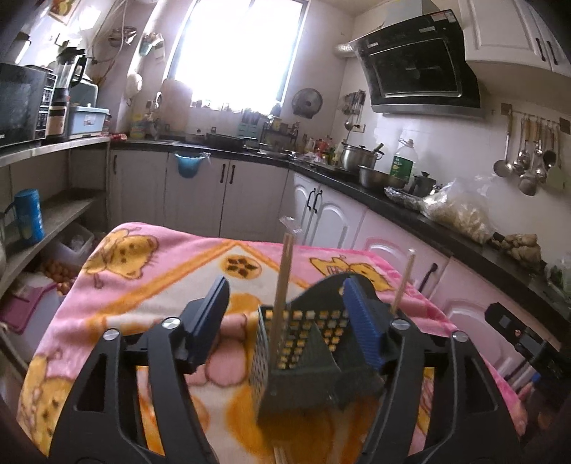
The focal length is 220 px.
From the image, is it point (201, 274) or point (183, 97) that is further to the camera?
point (183, 97)

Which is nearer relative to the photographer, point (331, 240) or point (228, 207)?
point (331, 240)

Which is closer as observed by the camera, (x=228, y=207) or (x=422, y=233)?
(x=422, y=233)

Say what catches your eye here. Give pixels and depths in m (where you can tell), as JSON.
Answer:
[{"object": "black perforated utensil holder", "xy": [303, 349]}, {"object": "pink cartoon blanket", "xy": [143, 270], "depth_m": 0.360}]

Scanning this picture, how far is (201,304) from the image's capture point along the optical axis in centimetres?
8.9

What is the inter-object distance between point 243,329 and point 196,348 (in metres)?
0.247

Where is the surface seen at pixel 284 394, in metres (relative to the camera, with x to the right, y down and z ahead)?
(0.000, 0.152, 0.158)

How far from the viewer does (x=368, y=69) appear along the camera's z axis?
1195 millimetres

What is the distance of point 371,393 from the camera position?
21.0 cm

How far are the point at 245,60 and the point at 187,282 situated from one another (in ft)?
6.836

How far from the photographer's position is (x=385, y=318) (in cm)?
7.9

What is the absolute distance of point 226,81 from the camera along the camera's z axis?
164.1 cm

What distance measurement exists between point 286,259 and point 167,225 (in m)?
1.418

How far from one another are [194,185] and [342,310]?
132.2 cm

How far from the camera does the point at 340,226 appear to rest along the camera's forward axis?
95.1cm

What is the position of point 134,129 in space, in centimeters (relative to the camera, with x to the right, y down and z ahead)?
(-123.8, -80.2, 135.9)

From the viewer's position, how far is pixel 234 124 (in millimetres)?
1751

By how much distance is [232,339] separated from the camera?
0.278 meters
